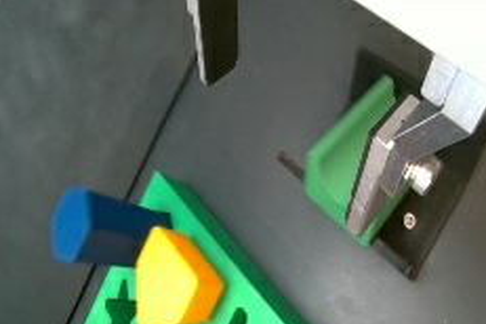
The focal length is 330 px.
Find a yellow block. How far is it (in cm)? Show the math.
Location: (175, 285)
Endpoints: (137, 278), (221, 278)
Span in pixels = 221 - 137 = 84 px
Actual span: about 7.3 cm
Distance = focal length * actual span / span in pixels = 330 * 7.3 / 84 = 28.7 cm
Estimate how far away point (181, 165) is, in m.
0.421
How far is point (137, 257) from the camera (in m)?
0.309
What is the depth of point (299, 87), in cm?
36.2
